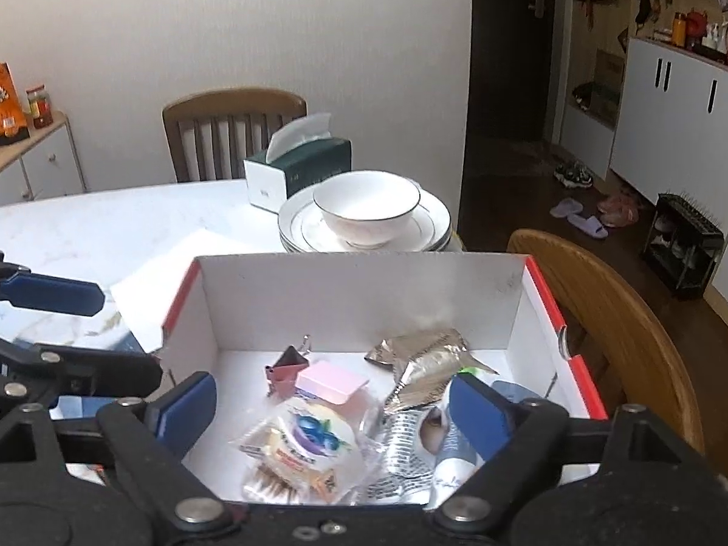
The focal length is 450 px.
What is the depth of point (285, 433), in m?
0.266
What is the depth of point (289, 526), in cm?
5.3
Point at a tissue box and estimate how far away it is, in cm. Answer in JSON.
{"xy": [309, 164], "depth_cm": 62.4}
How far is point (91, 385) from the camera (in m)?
0.142
